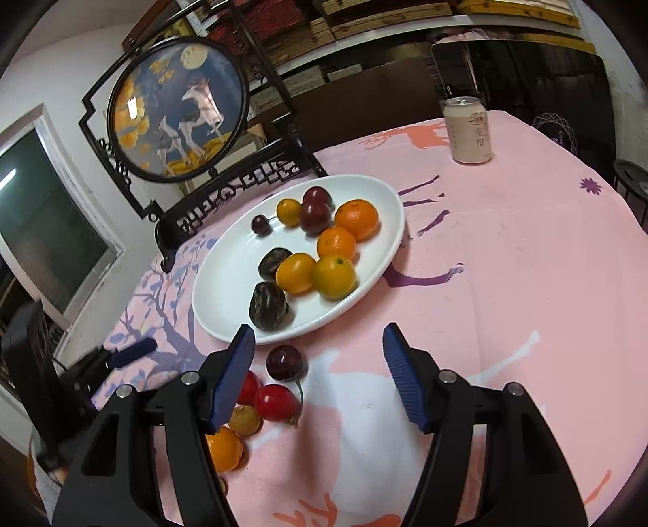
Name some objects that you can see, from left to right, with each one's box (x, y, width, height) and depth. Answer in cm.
- round decorative screen: [107, 37, 142, 146], 34.5 cm
- white oval plate: [192, 175, 213, 170], 30.2 cm
- yellow citrus fruit: [205, 426, 38, 47], 12.8 cm
- yellow citrus fruit: [228, 405, 33, 31], 14.9 cm
- red cherry: [237, 371, 24, 35], 16.9 cm
- red cherry: [254, 384, 45, 38], 14.6 cm
- yellow citrus fruit: [275, 253, 40, 42], 21.5 cm
- yellow citrus fruit: [276, 199, 25, 28], 31.2 cm
- red cherry: [300, 201, 31, 36], 27.6 cm
- red cherry: [302, 186, 32, 23], 29.9 cm
- yellow citrus fruit: [312, 255, 44, 45], 19.2 cm
- yellow citrus fruit: [317, 227, 39, 33], 22.3 cm
- yellow citrus fruit: [335, 199, 44, 42], 23.5 cm
- beige drink can: [443, 96, 49, 68], 23.7 cm

